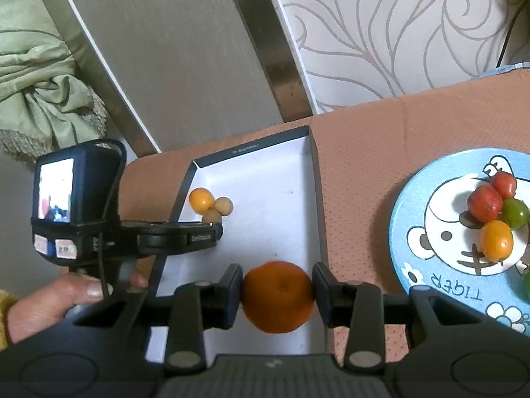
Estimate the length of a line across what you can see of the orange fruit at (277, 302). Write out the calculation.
Actual span ~ 3.1 cm
Edge pixels: (277, 260), (277, 333)
Span in pixels = 333 - 260 = 73 px
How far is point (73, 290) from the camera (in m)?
0.166
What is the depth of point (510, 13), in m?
0.375
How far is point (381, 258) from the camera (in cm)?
26.0
